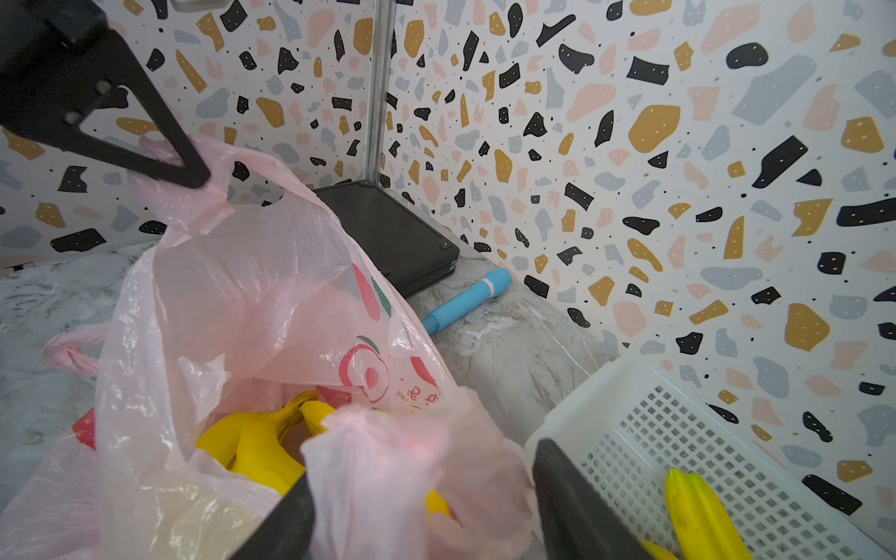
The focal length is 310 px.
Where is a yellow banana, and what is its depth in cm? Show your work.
Location: (704, 528)
Endpoints: (676, 533), (723, 507)
Apparent span = sqrt((723 - 676)^2 + (533 - 507)^2) = 54 px
Actual span: about 5.9 cm
Distance from the camera = focal length * actual span / apparent span = 310 * 5.9 / 54 = 33.9 cm
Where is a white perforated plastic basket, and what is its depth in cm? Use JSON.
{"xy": [626, 426], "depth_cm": 42.9}
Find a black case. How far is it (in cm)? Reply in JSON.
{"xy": [412, 253], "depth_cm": 54.7}
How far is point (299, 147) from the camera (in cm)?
70.3
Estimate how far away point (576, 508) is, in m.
0.067
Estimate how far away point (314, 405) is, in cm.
31.6
